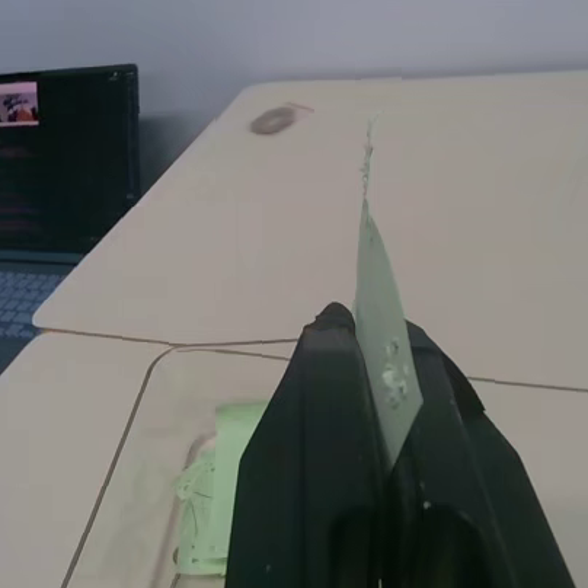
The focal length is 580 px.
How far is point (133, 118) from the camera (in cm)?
65.2
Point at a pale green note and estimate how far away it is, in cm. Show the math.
Position in the image: (239, 418)
Edges: (205, 547), (242, 404)
Size in the image = sqrt((242 - 205)^2 + (547 - 404)^2) = 148 px
Actual size: about 6.0 cm
Distance from the camera = focal length * actual size / size in the image = 580 * 6.0 / 148 = 23.5 cm
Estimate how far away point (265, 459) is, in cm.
6.4
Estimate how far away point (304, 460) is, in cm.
6.1
